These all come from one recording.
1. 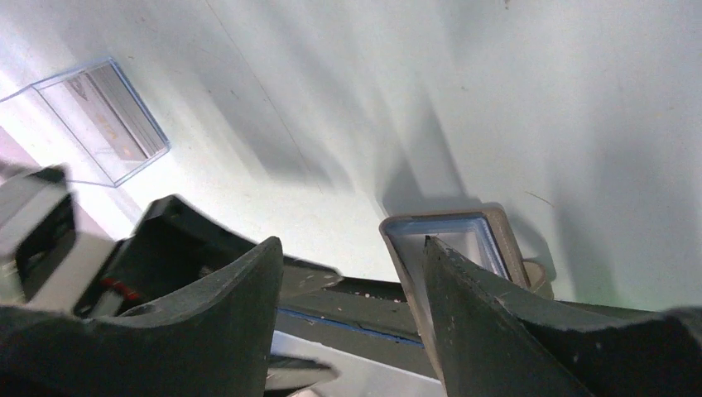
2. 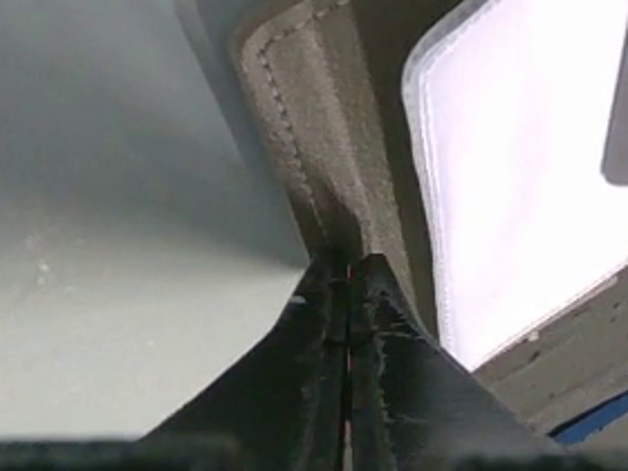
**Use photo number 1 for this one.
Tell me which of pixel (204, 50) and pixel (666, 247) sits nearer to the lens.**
Pixel (666, 247)

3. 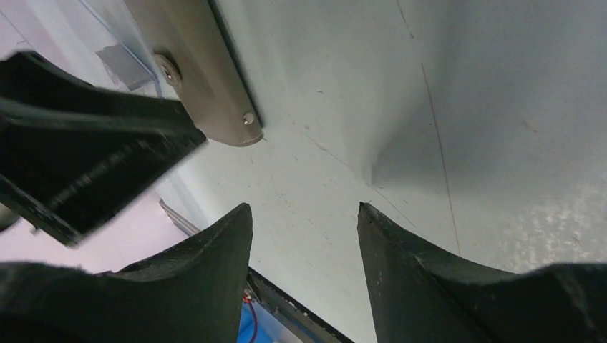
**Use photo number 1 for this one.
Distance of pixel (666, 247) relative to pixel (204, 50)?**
Approximately 11.0 inches

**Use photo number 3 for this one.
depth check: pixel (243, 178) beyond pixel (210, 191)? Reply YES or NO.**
NO

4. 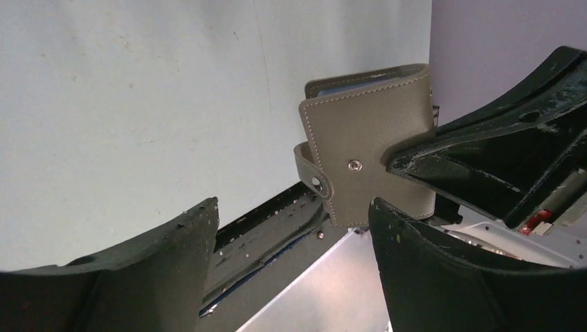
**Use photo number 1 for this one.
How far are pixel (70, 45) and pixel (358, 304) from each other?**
Approximately 14.1 inches

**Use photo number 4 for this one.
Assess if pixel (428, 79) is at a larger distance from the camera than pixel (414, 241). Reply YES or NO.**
YES

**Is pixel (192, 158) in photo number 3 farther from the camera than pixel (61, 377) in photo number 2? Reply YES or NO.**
YES

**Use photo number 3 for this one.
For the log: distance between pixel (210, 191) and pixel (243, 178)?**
Approximately 4.8 inches

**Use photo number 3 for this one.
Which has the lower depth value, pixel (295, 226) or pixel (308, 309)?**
Pixel (295, 226)

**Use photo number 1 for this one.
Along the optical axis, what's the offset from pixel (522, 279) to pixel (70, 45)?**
Approximately 4.4 inches

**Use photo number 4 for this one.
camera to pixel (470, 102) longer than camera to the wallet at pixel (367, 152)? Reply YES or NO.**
YES

